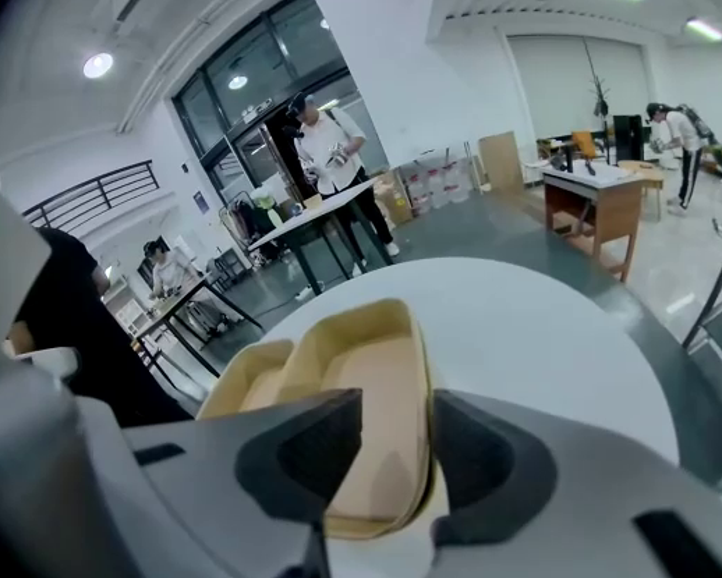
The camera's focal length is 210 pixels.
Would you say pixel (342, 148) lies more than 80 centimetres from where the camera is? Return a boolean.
true
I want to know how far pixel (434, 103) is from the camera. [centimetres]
226 centimetres
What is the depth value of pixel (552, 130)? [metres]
1.99 metres
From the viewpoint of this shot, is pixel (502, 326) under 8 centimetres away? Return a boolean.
false
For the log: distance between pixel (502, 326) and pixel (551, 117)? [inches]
168 inches
